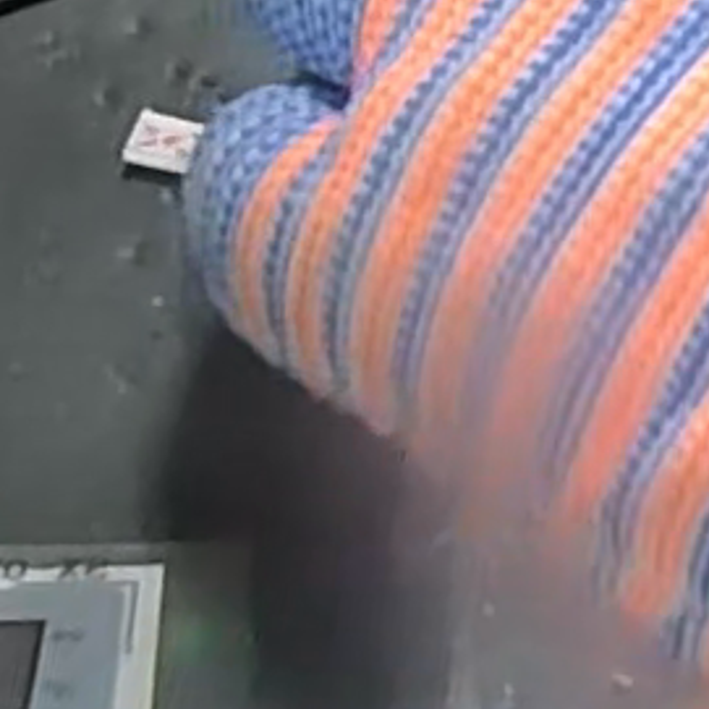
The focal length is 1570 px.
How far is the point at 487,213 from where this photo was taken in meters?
0.11

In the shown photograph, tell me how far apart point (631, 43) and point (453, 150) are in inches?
0.59

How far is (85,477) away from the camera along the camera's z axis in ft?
0.50

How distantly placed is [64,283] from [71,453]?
0.02 metres

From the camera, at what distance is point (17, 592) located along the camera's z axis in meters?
0.14

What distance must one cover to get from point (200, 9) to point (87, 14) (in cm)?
1.2

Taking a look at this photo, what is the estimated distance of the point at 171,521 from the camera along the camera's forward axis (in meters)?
0.15

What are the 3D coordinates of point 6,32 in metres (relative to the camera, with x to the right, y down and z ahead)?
(-0.039, -0.036, 0.176)

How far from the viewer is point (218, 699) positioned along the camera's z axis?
5.51 inches

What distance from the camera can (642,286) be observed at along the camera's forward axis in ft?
0.34

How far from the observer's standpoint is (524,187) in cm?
10.9

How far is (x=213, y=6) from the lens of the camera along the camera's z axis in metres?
0.18

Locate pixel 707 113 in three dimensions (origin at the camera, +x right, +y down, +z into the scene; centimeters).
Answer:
(2.3, -1.6, 10.2)

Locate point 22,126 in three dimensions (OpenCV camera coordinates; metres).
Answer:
(-0.036, -0.024, 0.170)

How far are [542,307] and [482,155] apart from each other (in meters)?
0.01

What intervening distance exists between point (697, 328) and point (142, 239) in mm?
77

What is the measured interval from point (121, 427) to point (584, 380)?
6.2cm

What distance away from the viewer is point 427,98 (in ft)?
0.37
